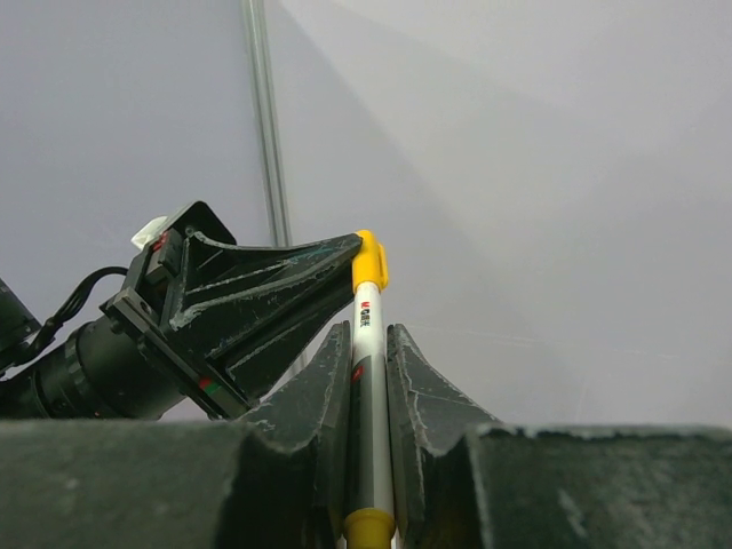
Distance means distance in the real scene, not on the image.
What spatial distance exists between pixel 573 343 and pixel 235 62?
76.8 centimetres

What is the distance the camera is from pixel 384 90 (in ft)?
2.658

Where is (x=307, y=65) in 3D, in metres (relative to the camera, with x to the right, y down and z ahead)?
(-0.105, -0.374, 0.887)

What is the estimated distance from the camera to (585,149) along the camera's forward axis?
0.662m

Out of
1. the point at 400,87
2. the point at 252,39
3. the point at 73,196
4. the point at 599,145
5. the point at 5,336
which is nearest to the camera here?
the point at 5,336

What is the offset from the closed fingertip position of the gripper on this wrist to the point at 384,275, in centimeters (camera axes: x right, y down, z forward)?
(0.6, -1.7, 4.6)

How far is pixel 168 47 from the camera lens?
0.813 metres

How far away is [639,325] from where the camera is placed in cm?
67.1

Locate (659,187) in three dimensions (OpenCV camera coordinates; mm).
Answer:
(376, -112, 622)

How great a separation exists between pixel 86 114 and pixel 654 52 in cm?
76.6

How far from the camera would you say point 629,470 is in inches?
1.26

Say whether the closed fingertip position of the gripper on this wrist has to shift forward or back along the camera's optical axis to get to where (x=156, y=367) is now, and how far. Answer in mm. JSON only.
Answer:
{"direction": "forward", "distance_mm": 54}

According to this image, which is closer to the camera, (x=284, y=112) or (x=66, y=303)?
(x=66, y=303)

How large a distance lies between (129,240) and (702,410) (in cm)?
85.7

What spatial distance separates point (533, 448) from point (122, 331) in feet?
0.654

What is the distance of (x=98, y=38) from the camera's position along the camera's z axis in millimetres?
727

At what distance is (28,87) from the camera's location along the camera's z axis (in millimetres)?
658

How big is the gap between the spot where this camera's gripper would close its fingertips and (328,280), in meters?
0.062

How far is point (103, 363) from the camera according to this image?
22.2 cm

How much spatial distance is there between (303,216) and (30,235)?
45.3 cm

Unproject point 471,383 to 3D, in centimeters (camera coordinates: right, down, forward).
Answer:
(18.2, 18.7, 84.1)

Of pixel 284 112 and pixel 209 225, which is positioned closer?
pixel 209 225

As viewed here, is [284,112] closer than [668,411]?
No

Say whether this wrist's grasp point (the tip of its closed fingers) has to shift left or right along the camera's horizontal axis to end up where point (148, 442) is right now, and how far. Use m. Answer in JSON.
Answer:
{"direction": "left", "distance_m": 0.017}

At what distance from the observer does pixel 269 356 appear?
21.3 cm

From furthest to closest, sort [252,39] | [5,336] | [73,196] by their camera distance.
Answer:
1. [252,39]
2. [73,196]
3. [5,336]
